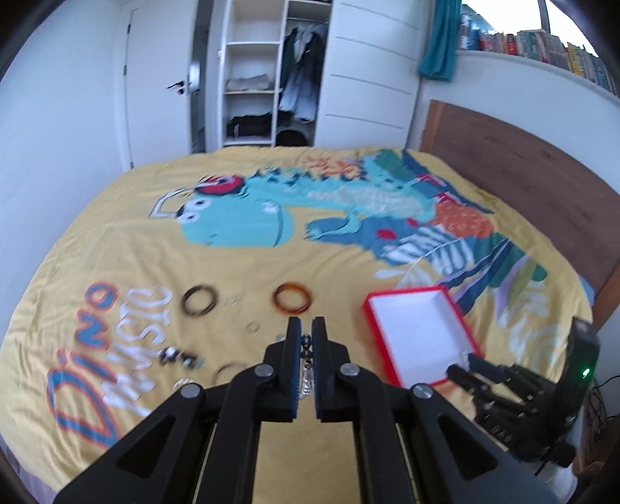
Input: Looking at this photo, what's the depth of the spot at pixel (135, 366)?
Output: 29.6 centimetres
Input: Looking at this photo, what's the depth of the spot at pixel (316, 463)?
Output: 24.0 centimetres
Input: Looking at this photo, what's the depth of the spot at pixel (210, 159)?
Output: 102.8 centimetres
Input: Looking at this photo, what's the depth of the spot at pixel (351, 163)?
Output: 110.1 centimetres
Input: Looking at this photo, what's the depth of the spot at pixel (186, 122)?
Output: 141.2 centimetres
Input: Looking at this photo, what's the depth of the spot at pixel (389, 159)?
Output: 110.3 centimetres
